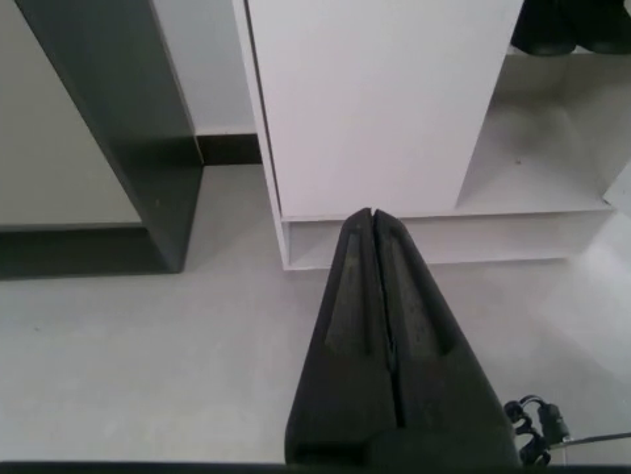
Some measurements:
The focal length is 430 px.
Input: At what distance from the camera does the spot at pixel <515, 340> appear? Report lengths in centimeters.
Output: around 58.2 cm
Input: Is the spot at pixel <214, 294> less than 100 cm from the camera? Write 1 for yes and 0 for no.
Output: 1
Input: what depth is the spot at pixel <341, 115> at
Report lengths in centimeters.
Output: around 42.8 cm
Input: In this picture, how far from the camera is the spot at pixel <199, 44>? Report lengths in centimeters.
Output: around 62.5 cm
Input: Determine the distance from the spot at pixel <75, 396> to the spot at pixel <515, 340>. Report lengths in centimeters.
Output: around 58.8 cm
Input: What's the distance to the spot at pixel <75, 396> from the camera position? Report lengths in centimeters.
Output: around 55.9 cm
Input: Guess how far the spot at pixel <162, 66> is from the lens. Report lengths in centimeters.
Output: around 61.3 cm
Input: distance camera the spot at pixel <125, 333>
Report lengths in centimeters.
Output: around 60.6 cm
